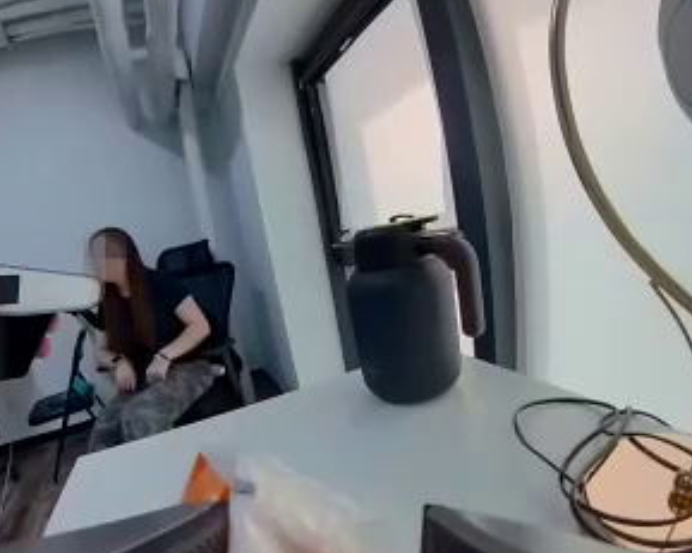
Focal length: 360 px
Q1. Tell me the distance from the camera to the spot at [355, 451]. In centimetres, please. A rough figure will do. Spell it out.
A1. Thirty-six centimetres

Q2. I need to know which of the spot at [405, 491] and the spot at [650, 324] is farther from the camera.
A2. The spot at [650, 324]

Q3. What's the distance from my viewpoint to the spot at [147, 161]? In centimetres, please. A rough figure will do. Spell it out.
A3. Two hundred twenty-three centimetres

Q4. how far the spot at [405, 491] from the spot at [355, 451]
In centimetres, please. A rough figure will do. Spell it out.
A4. Nine centimetres

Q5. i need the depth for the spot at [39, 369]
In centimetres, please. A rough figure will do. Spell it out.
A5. One hundred ninety-five centimetres

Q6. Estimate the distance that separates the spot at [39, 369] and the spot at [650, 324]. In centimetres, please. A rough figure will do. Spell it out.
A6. Three hundred four centimetres

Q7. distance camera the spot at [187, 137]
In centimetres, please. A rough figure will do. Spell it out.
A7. One hundred ninety-three centimetres

